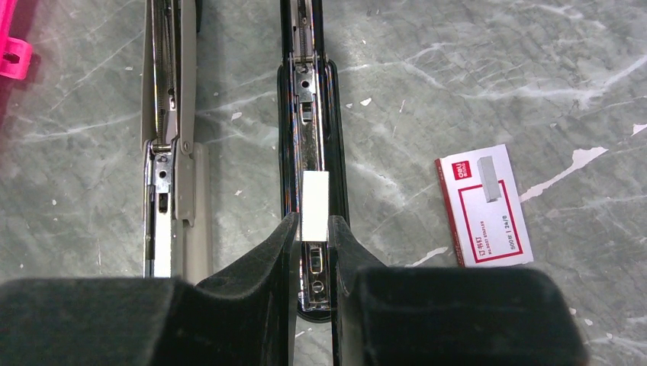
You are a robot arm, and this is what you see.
I want to know how far the point at (x=461, y=58) is from the camera. -> 207 millimetres
So how far is the point at (x=567, y=150) from the point at (x=571, y=307)? -> 93 millimetres
Guess how far the point at (x=220, y=20) is from the lens. -> 216 millimetres
How long would a straight line from the point at (x=220, y=20) to the point at (x=124, y=52) be? -> 68 millimetres
Estimate the distance from the camera to the point at (x=124, y=52). -> 218 millimetres
Say the depth of the point at (x=567, y=150). -> 199 millimetres
